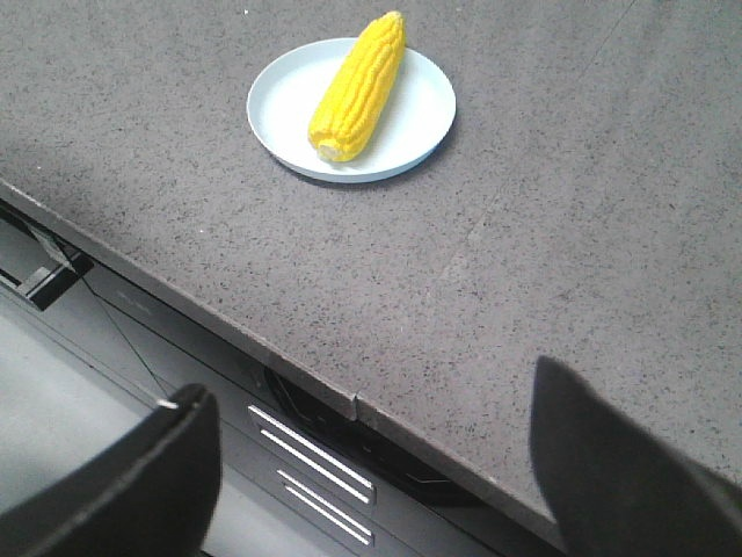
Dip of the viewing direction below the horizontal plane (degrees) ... 56
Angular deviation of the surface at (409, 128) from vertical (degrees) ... 86
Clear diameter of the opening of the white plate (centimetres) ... 17.2
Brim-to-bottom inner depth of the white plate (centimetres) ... 1.7
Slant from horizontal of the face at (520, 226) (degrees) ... 0
